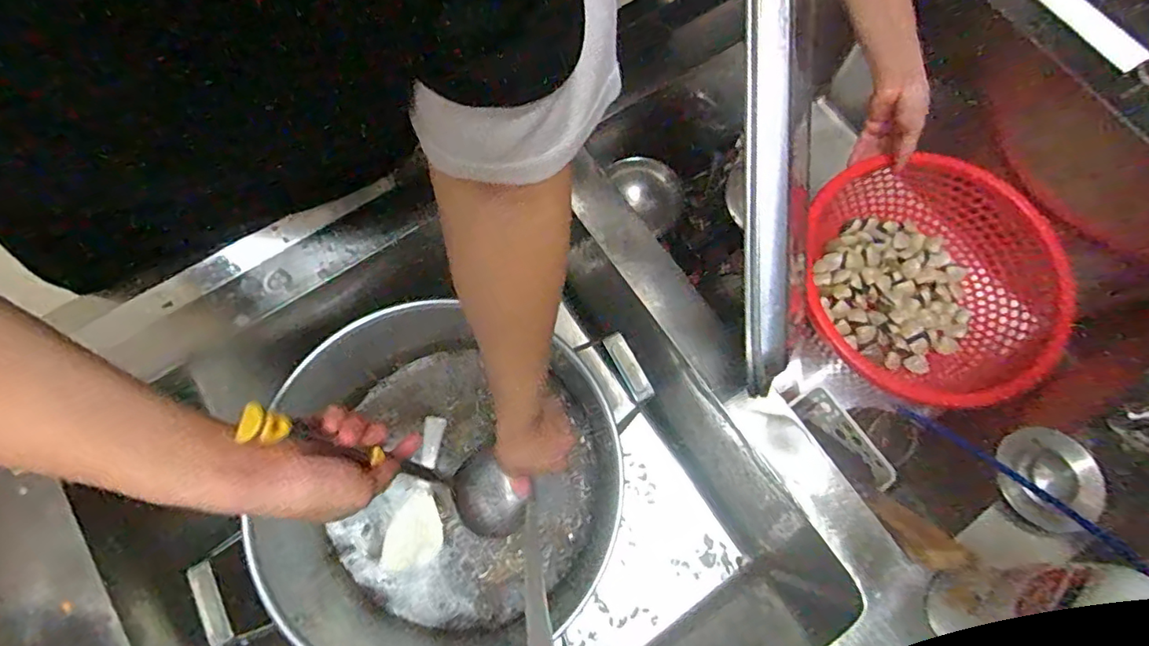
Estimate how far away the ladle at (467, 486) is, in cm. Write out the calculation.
Opposite edges: (247, 404), (524, 513)
Real span ≈ 25.4 cm
Apparent span = √((524 - 247)² + (513 - 404)²) = 298 px
Focal length ≈ 560 px
Distance = focal length · real span / apparent span = 560 · 25.4 / 298 = 47.7 cm
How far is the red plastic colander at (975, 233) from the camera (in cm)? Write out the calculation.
Opposite edges: (805, 280), (1075, 280)
Real span ≈ 37.1 cm
Apparent span = 1075 - 805 = 270 px
Distance = focal length · real span / apparent span = 560 · 37.1 / 270 = 76.9 cm
